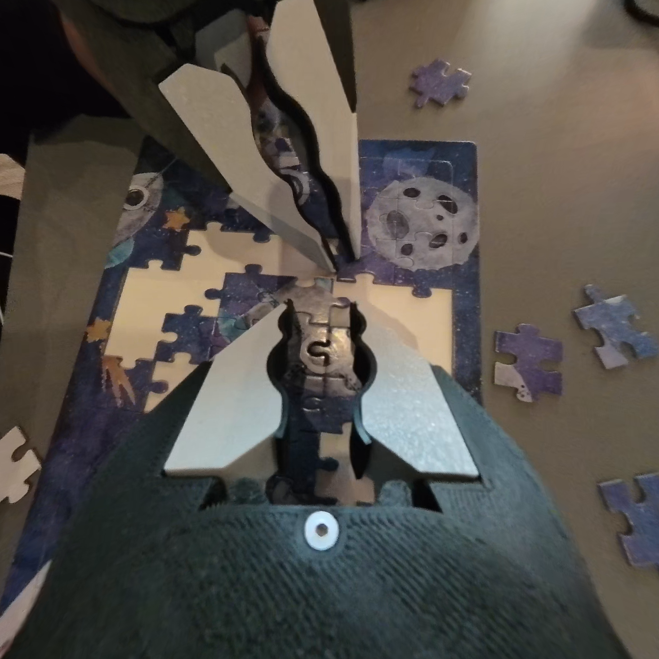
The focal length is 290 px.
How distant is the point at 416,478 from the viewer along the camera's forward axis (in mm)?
63

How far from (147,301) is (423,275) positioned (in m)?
0.157

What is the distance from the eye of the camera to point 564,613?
42 millimetres

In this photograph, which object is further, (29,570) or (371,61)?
(371,61)

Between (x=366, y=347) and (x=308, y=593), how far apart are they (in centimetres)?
6.9

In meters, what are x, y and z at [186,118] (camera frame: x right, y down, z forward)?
(-0.054, -0.079, 0.108)

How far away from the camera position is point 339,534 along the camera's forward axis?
50mm

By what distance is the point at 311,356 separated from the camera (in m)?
0.152

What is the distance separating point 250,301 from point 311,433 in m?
0.078

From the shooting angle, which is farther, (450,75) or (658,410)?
(450,75)

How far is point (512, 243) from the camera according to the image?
16.3cm

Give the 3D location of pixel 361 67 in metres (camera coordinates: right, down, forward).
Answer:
(0.022, -0.180, 0.202)

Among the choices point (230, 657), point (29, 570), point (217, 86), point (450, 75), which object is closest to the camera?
point (230, 657)

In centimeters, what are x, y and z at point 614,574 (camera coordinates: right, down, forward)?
(11.8, 10.2, 12.3)

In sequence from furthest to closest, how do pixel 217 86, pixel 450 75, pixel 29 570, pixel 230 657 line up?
1. pixel 450 75
2. pixel 29 570
3. pixel 217 86
4. pixel 230 657

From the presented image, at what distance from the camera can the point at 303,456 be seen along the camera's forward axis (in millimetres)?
140

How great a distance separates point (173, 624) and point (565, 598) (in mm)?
59

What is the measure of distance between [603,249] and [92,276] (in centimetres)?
29.0

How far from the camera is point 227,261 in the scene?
16.9 centimetres

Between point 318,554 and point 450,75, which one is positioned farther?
point 450,75

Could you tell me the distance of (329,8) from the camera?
108 mm

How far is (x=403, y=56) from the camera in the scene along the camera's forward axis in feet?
0.663

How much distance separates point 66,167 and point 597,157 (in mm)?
335
